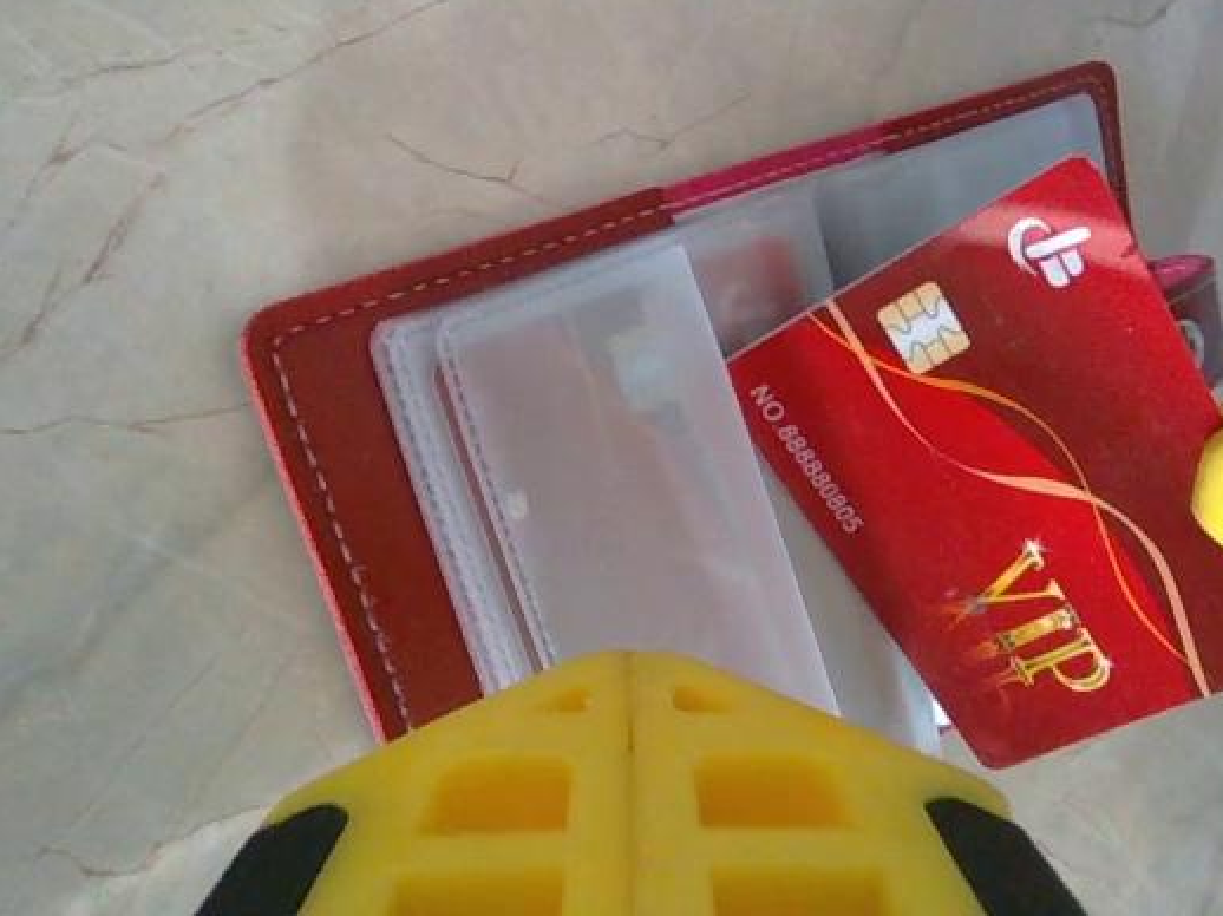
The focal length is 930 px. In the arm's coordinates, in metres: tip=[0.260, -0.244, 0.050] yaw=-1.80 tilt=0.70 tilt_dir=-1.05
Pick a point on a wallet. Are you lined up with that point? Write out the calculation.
Wallet: pixel (530, 485)
Going straight down, the gripper lands at: (530, 641)
Offset right in the image ≈ 0.001 m
Offset up in the image ≈ 0.019 m
Image right, in the arm's axes = (cos(yaw), sin(yaw)) = (cos(-1.80), sin(-1.80)) = (-0.227, -0.974)
Image up, in the arm's axes = (-sin(yaw), cos(yaw)) = (0.974, -0.227)
Move = offset right × image right + offset up × image up = 0.001 × (-0.227, -0.974) + 0.019 × (0.974, -0.227) = (0.018, -0.005) m
New position = tip + move = (0.260, -0.244) + (0.018, -0.005) = (0.278, -0.249) m
Length of the move = √(0.018² + (-0.005)²) = 0.019 m
Lined up (within 0.02 m)? 0.019 < 0.02, so yes
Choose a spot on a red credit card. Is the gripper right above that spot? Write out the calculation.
Red credit card: pixel (985, 421)
Going straight down, the gripper lands at: (530, 641)
Offset right in the image ≈ 0.058 m
Offset up in the image ≈ 0.026 m
Image right, in the arm's axes = (cos(yaw), sin(yaw)) = (cos(-1.80), sin(-1.80)) = (-0.227, -0.974)
Image up, in the arm's axes = (-sin(yaw), cos(yaw)) = (0.974, -0.227)
Move = offset right × image right + offset up × image up = 0.058 × (-0.227, -0.974) + 0.026 × (0.974, -0.227) = (0.012, -0.062) m
New position = tip + move = (0.260, -0.244) + (0.012, -0.062) = (0.272, -0.306) m
Length of the move = √(0.012² + (-0.062)²) = 0.063 m
Lined up (within 0.02 m)? 0.063 ≥ 0.02, so no
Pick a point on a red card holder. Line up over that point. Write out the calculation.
Red card holder: pixel (310, 367)
Going straight down, the gripper lands at: (530, 641)
Offset right in the image ≈ -0.024 m
Offset up in the image ≈ 0.033 m
Image right, in the arm's axes = (cos(yaw), sin(yaw)) = (cos(-1.80), sin(-1.80)) = (-0.227, -0.974)
Image up, in the arm's axes = (-sin(yaw), cos(yaw)) = (0.974, -0.227)
Move = offset right × image right + offset up × image up = -0.024 × (-0.227, -0.974) + 0.033 × (0.974, -0.227) = (0.038, 0.016) m
New position = tip + move = (0.260, -0.244) + (0.038, 0.016) = (0.298, -0.228) m
Length of the move = √(0.038² + 0.016²) = 0.041 m
Lined up before moving (within 0.02 m)? 0.041 ≥ 0.02, so no
